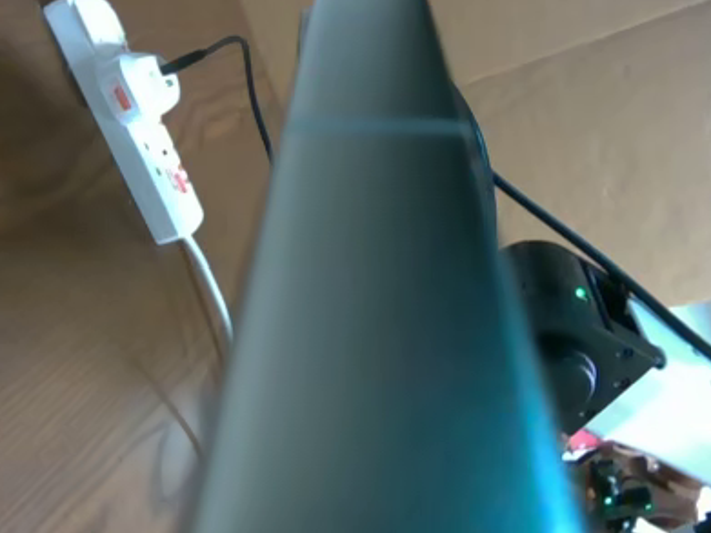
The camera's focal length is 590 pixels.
* **depth to the point at (228, 246) (mm):** 628
* **the point at (157, 499) range from camera (mm):** 431
* **the point at (259, 24) distance from lens (mm):** 865
* **depth reading for the point at (640, 122) (mm):** 800
